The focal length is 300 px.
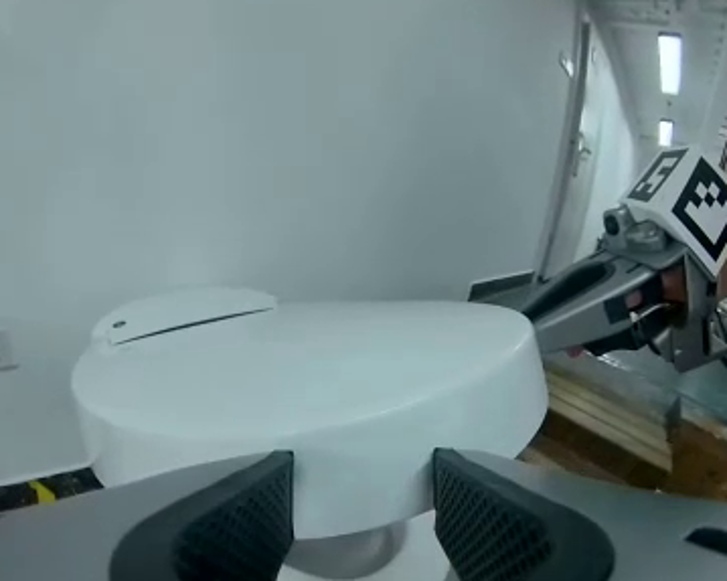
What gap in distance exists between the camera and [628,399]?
0.912m

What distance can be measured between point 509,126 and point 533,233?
79.8cm

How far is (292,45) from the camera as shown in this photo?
23.20 inches

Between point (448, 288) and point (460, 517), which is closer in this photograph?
point (460, 517)

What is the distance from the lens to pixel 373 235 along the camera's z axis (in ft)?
3.061

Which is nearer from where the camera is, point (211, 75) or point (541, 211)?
point (211, 75)

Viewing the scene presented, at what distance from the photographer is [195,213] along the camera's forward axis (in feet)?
1.948

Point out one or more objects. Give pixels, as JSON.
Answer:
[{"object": "lid", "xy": [312, 375]}]

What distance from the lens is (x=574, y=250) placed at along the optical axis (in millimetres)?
2486

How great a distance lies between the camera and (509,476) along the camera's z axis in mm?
68

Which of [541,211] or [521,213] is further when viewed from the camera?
[541,211]

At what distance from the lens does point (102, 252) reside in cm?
49.2

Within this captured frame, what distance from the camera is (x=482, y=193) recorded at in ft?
4.140

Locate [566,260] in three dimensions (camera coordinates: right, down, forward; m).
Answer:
(1.748, -0.270, 2.358)

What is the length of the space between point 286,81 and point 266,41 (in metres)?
0.102

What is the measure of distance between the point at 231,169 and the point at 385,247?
1.741 ft

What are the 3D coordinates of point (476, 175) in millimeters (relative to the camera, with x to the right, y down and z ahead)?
(470, -483, 1189)

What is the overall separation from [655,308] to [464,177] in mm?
1090
